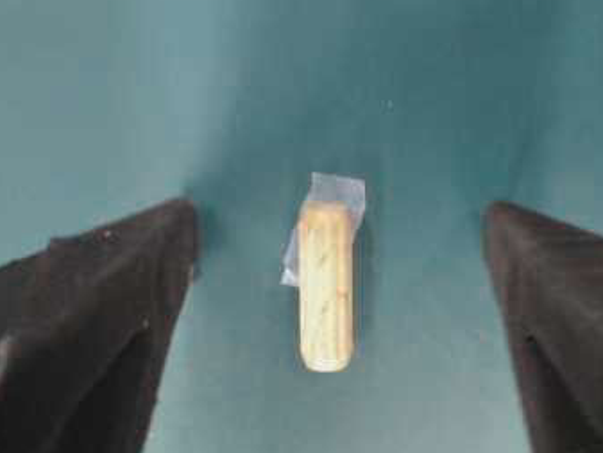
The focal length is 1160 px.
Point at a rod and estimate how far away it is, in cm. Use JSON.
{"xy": [324, 285], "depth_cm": 17.8}
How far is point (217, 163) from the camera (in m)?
0.179
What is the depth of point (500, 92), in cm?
17.8
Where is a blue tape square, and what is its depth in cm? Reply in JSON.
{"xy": [335, 196], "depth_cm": 18.0}
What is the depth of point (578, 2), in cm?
17.6
